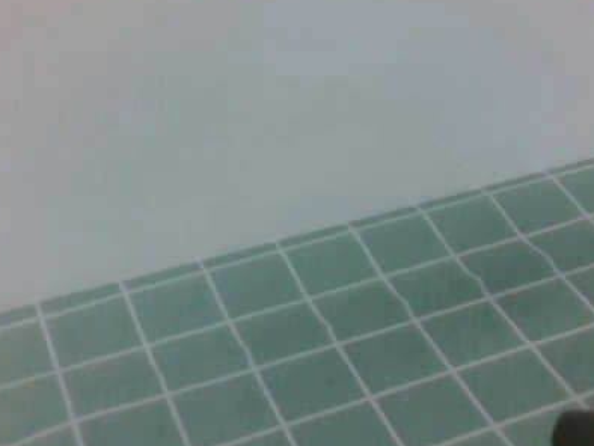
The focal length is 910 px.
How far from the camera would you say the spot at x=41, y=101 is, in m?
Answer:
0.438 meters
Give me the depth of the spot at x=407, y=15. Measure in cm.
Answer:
49.9 centimeters
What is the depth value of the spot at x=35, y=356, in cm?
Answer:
48.5 centimeters
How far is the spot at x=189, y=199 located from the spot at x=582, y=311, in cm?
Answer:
23.0 centimeters
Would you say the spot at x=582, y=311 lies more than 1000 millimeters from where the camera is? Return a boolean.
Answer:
false
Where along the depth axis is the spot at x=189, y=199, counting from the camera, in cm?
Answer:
51.5 centimeters
